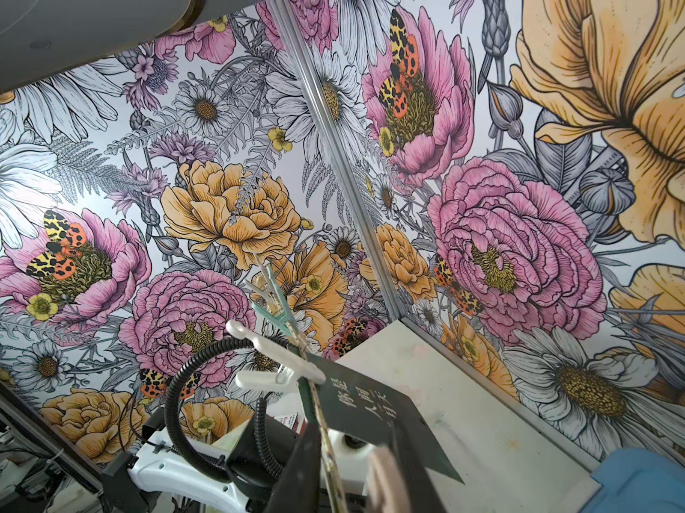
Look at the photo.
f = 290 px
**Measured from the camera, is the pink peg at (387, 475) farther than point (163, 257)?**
no

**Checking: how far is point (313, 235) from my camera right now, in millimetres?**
Depth: 891 mm.

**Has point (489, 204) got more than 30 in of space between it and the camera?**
no

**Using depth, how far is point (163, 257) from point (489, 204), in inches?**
Around 30.4 in.

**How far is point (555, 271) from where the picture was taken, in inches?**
Somewhere near 15.7 in.

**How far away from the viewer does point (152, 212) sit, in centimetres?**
The camera is 74.0 cm from point (152, 212).

